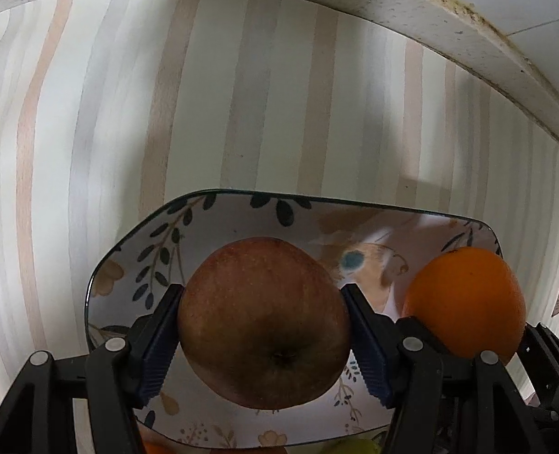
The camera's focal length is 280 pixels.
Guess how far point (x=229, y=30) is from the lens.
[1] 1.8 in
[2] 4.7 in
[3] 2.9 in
2
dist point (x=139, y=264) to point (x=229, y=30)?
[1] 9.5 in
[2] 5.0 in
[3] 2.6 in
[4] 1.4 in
2
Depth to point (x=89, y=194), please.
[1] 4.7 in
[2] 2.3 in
1
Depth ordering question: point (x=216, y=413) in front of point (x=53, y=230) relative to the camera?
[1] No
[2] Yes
1
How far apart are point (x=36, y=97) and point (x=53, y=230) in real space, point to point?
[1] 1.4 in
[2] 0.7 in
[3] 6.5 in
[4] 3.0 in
4
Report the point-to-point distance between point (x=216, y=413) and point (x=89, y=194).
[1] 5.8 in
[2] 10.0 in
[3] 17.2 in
1
